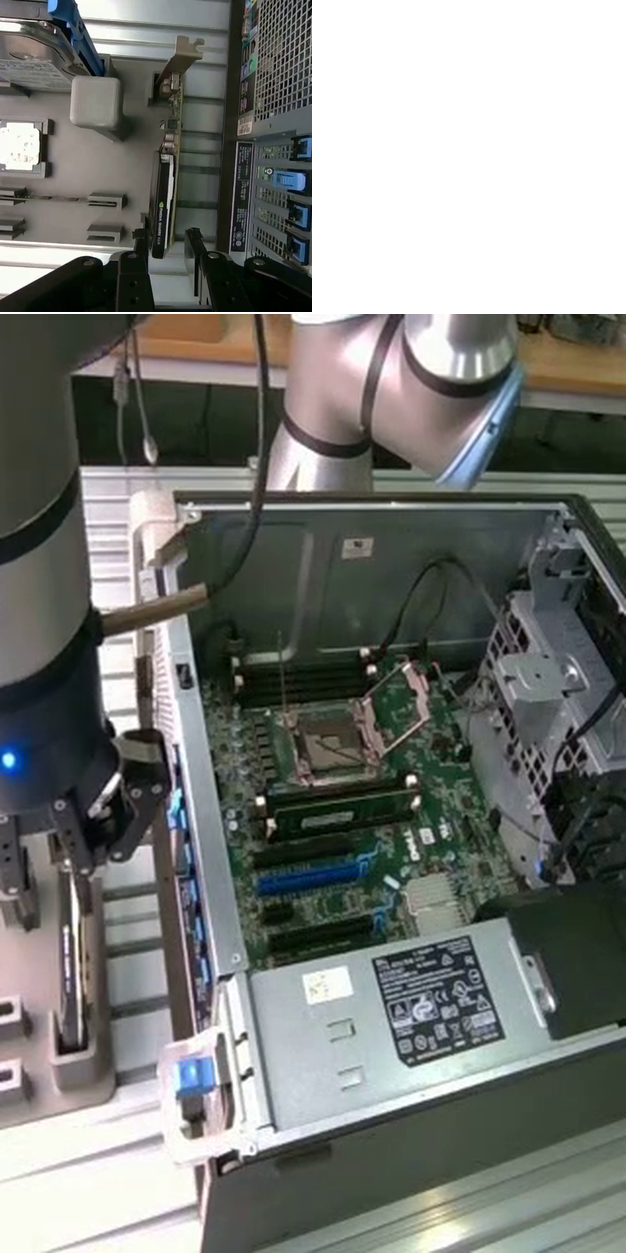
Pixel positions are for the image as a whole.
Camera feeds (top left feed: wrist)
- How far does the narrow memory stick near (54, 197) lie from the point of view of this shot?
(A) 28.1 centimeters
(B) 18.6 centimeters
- A
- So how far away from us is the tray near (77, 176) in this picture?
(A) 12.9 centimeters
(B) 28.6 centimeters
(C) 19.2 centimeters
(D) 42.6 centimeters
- B
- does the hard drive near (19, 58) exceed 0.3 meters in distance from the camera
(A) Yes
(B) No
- B
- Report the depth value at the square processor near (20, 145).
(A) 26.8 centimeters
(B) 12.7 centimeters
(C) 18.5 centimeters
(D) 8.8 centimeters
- A
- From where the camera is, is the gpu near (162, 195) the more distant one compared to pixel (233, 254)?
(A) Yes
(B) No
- B
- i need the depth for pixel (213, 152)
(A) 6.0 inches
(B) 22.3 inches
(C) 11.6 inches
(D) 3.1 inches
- C
